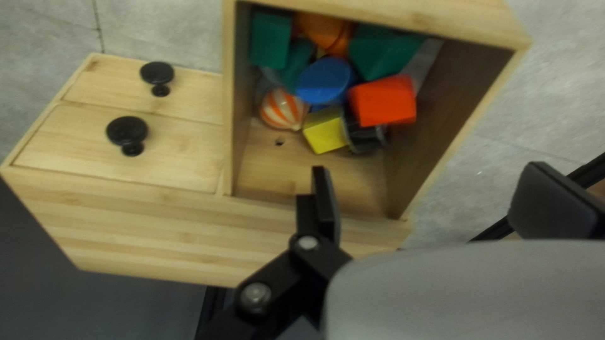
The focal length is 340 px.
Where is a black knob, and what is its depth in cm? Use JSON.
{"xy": [127, 129], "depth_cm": 26.3}
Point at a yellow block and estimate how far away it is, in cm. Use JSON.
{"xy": [322, 127], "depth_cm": 30.8}
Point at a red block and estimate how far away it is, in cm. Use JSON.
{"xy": [381, 98], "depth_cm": 25.0}
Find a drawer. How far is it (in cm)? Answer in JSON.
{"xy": [70, 148], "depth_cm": 26.4}
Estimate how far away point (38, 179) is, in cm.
24.9
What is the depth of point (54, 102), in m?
0.291
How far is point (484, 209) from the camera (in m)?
0.539
